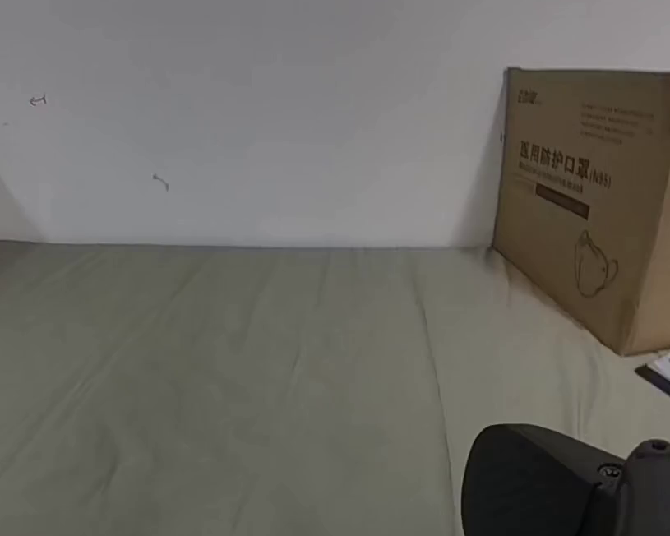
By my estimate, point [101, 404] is 55.7 cm from the camera.
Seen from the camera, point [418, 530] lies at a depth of 44.3 cm.
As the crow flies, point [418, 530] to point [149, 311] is 60.6 cm.
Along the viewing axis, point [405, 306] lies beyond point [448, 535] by 49.5 cm.
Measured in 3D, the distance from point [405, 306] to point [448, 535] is 53.3 cm.
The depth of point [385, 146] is 118.7 cm.
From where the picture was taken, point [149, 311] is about 81.8 cm away.
